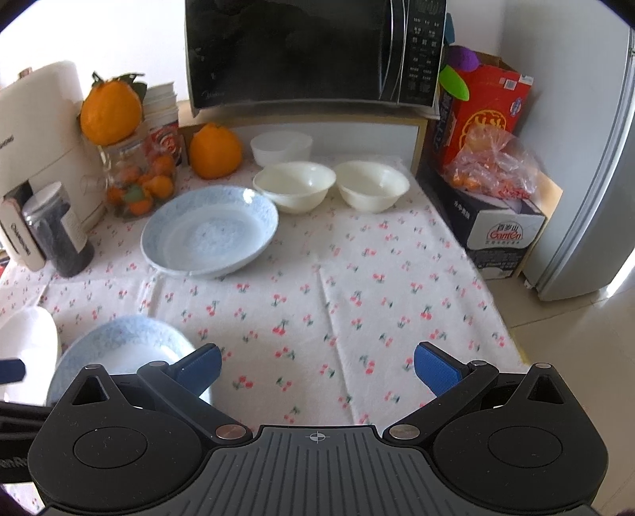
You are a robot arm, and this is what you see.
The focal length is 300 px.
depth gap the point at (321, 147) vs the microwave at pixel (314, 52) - 0.158 metres.
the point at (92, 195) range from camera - 0.346 metres.
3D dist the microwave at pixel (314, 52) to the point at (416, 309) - 0.429 metres.
